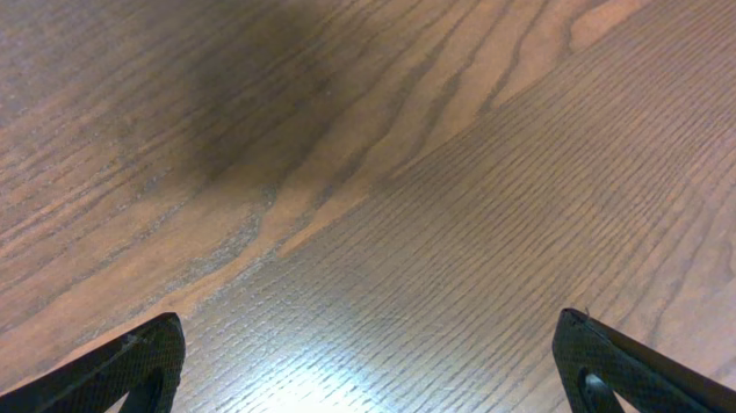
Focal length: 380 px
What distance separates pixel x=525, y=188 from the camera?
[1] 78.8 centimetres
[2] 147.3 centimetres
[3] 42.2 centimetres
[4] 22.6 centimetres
[4]
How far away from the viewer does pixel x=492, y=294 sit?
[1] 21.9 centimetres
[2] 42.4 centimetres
[1]
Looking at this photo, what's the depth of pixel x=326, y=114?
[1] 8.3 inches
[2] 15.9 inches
[1]
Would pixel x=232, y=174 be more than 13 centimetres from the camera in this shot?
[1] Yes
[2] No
[1]
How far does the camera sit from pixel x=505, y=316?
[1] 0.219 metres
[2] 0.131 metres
[1]
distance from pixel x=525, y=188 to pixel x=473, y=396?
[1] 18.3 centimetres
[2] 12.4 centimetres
[2]
